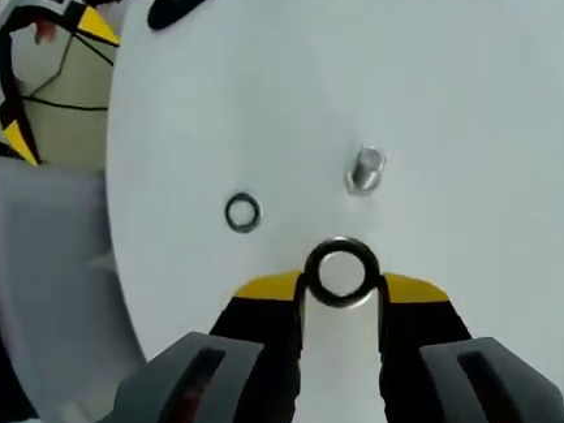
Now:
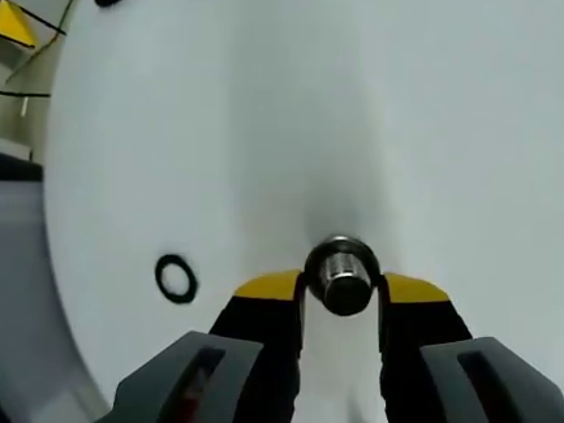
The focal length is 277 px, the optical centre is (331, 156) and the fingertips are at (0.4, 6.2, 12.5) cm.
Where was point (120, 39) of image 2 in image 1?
[170, 61]
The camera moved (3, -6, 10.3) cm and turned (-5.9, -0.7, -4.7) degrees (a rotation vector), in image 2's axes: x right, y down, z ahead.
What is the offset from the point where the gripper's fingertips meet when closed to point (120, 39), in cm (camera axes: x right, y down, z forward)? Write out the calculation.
In image 1: (170, 61)
Lens distortion: too large to triangulate
Depth by eye ≈ 17.7 cm
Right of the camera ≈ -18.8 cm
Down from the camera ≈ -10.4 cm
From the fingertips = (right, down, depth) - fingertips = (-18.8, -10.4, 17.7) - (0.4, 6.2, 12.5) = (-19.2, -16.6, 5.2) cm
If I closed now, would that point be between the fingertips? no
